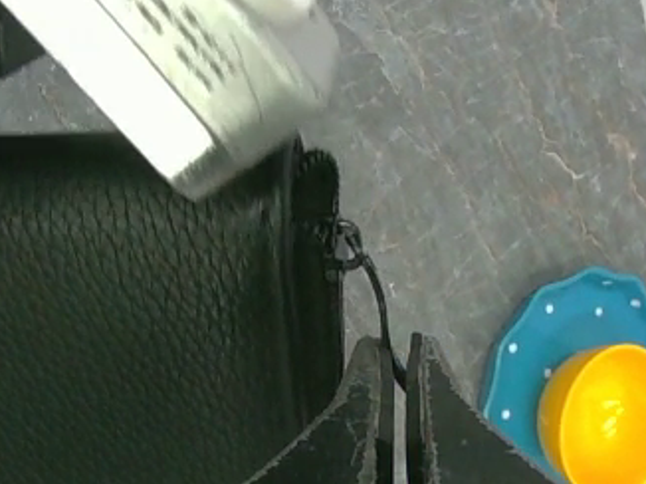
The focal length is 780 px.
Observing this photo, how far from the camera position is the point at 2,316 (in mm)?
146

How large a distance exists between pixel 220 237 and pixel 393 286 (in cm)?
39.5

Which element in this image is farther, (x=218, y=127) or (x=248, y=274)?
(x=248, y=274)

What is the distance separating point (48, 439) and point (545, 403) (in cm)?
43.2

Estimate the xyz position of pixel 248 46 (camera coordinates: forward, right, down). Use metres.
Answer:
(0.101, -0.009, -0.025)

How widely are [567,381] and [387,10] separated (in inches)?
10.83

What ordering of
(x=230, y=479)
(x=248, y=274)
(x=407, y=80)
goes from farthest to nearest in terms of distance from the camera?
(x=407, y=80), (x=230, y=479), (x=248, y=274)

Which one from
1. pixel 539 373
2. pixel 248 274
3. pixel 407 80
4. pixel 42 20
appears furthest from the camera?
pixel 539 373

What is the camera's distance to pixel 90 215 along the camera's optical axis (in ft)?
0.453

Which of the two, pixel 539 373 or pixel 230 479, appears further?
pixel 539 373

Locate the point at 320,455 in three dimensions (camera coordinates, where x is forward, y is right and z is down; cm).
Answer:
(9.2, 0.0, 2.5)

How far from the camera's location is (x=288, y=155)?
12.5 centimetres

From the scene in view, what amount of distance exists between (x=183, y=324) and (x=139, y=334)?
10 mm

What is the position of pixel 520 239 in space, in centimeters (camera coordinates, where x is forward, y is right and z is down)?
(55.9, 14.5, -0.2)

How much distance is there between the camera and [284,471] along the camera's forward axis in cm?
8.7

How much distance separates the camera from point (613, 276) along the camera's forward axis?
22.56 inches

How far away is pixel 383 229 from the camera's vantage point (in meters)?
0.511

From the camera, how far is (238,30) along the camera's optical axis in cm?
10.1

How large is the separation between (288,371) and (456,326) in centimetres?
42.1

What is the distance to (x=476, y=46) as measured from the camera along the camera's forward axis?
1.762 ft

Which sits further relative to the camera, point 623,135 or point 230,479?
point 623,135

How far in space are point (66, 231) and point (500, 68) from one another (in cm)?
45.9

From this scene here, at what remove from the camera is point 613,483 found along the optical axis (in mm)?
527
